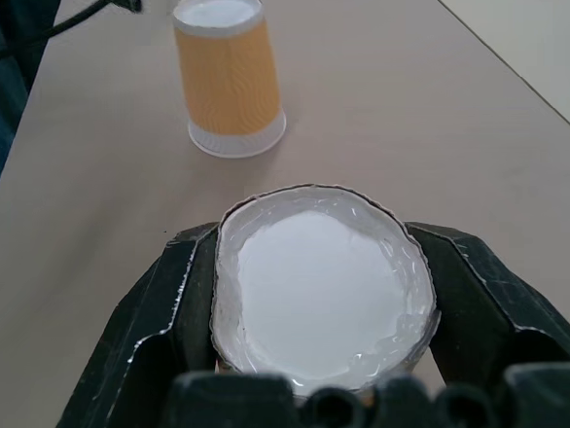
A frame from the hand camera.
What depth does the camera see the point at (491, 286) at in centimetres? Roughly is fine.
~7 cm.
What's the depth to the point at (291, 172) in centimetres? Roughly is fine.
~25 cm.
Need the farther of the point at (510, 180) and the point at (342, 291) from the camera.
The point at (510, 180).
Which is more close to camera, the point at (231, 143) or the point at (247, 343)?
The point at (247, 343).
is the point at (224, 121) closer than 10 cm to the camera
No.
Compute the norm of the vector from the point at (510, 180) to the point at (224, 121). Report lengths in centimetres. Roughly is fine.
~18 cm.
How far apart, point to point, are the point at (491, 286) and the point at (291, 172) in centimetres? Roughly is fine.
~19 cm.
